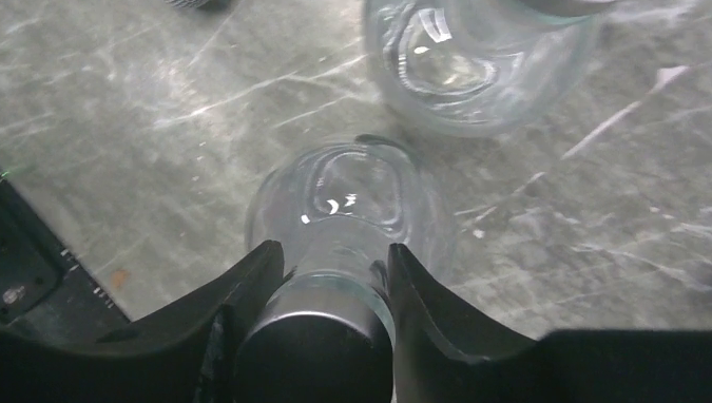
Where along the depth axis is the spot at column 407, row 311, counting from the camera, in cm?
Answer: 8.7 cm
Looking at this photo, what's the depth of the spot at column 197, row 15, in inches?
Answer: 12.3 in
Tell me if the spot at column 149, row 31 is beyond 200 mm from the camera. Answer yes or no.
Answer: yes
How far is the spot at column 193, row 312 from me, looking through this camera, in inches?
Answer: 3.3 in
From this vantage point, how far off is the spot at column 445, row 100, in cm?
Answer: 18.3 cm
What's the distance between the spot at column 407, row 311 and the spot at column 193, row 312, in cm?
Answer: 4.0 cm
